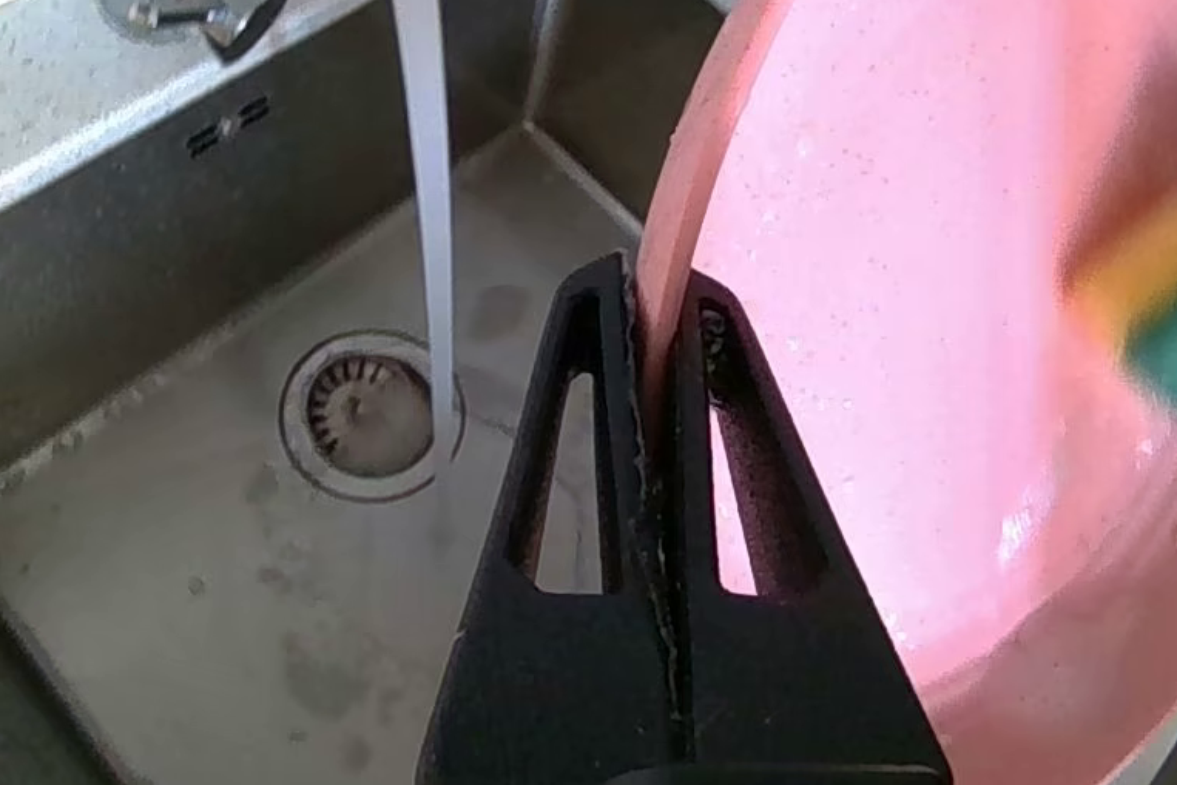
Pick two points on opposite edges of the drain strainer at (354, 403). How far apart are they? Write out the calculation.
Physical span ≈ 11.3 cm
Opposite edges: (350, 333), (360, 501)
Span in pixels = √((360 − 350)² + (501 − 333)²) = 168 px
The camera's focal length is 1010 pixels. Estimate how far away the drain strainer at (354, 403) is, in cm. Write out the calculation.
Distance = focal length × physical span / span in pixels = 1010 × 11.3 / 168 = 67.9 cm
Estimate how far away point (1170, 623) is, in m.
0.221
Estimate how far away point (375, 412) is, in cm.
65.3
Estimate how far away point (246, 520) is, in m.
0.616
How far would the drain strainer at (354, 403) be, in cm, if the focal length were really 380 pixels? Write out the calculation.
Distance = focal length × physical span / span in pixels = 380 × 11.3 / 168 = 25.6 cm
